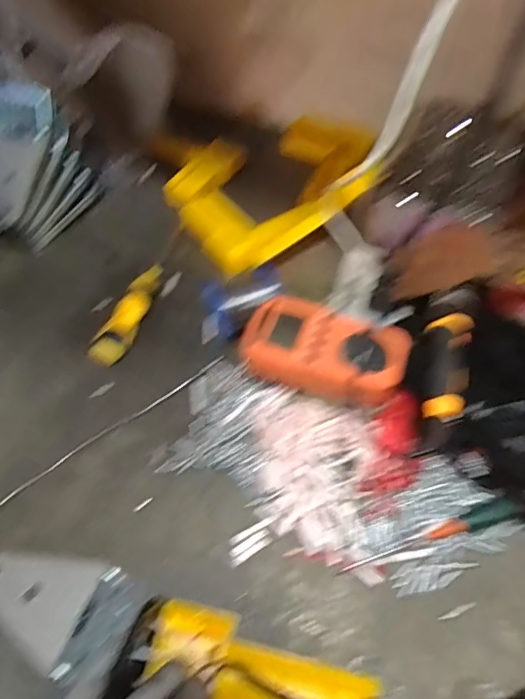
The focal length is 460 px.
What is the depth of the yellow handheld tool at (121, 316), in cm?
47.3
